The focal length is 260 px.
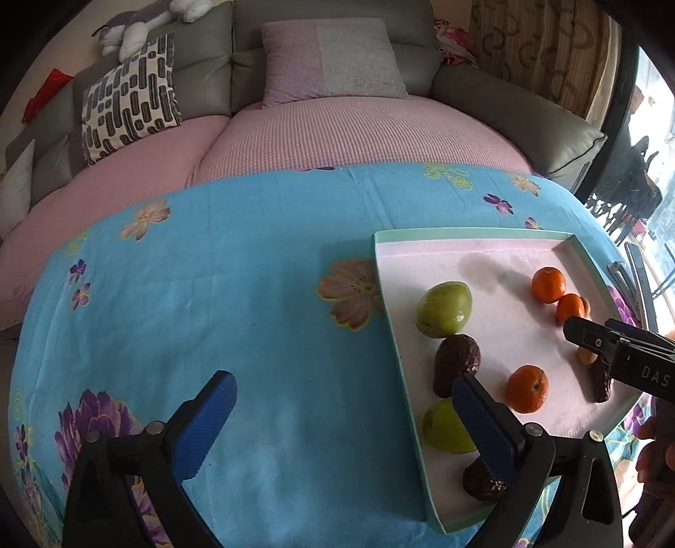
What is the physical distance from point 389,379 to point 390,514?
9.5 centimetres

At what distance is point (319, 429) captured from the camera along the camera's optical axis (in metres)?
0.151

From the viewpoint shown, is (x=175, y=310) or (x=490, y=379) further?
(x=175, y=310)

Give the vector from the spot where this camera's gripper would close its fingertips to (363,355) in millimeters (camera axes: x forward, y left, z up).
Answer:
(51, -15, -7)

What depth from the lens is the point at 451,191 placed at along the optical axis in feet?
0.983

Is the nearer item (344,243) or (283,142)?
(344,243)

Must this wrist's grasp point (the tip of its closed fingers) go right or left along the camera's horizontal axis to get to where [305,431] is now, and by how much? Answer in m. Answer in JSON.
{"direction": "left", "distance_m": 0.023}

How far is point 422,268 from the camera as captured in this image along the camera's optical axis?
22.2 centimetres

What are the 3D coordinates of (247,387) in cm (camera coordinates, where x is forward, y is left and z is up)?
(16.5, 6.6, -6.3)

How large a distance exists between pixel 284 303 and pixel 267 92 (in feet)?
2.076

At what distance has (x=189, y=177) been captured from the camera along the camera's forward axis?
1.266 ft

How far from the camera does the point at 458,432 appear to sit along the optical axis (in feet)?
0.394

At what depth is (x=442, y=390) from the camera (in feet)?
0.500

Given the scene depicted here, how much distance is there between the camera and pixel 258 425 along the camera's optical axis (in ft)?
0.493

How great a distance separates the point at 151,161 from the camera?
0.390 m

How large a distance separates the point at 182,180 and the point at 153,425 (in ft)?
1.561

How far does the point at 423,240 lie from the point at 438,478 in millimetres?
192

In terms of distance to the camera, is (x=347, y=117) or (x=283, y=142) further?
(x=347, y=117)

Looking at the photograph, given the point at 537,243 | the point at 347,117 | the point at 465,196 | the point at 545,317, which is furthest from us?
the point at 347,117

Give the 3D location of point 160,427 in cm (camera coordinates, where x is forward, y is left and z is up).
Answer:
(6.1, 5.9, -4.2)

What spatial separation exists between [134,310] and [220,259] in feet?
0.346

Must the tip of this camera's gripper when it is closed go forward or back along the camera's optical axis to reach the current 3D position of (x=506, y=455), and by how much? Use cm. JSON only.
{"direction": "back", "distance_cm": 7.3}

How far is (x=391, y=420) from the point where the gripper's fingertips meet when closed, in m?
0.062

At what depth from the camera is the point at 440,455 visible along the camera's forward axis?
5.48 inches

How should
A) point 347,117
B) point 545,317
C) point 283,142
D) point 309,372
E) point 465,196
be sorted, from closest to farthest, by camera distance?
point 309,372, point 545,317, point 465,196, point 283,142, point 347,117

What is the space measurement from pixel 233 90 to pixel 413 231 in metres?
0.845

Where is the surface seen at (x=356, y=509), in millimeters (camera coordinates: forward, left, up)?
(121, -9, -132)
